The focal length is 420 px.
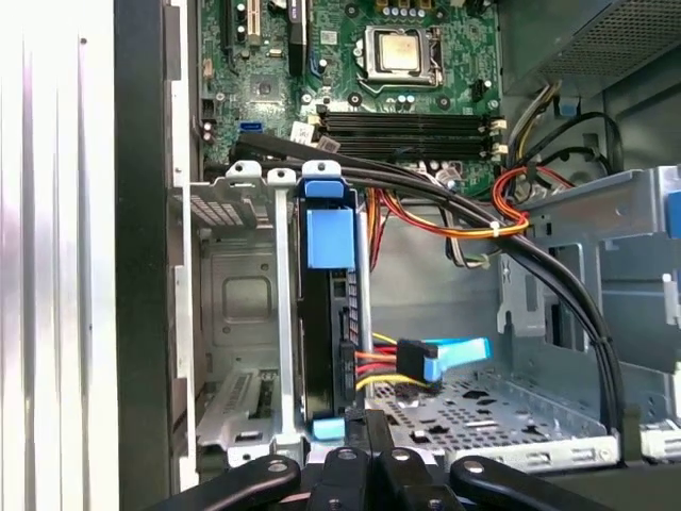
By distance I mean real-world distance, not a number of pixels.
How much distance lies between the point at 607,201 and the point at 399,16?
0.733ft

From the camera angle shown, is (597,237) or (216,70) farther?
(216,70)

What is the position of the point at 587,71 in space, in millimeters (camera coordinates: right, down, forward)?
(196, -150, 329)

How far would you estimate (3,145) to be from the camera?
31.6cm

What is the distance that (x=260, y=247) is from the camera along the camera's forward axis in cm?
33.5

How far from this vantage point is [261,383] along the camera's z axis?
287 mm

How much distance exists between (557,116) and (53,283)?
0.437m

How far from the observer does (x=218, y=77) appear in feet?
1.062

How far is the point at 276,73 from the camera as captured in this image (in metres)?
0.331

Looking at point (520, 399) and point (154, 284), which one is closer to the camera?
point (154, 284)

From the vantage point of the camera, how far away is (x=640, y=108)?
0.339m

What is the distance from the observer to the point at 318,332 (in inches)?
7.40

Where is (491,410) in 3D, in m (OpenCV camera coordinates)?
(0.096, 0.095, 0.267)

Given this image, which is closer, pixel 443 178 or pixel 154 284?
pixel 154 284

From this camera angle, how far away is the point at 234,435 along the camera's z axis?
0.189 metres

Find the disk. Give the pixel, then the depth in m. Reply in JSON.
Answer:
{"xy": [327, 320], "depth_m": 0.189}

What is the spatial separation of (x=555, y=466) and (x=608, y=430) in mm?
42

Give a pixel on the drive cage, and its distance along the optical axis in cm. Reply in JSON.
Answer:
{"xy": [238, 320], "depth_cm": 33.0}

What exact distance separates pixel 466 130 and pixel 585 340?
18.5 centimetres
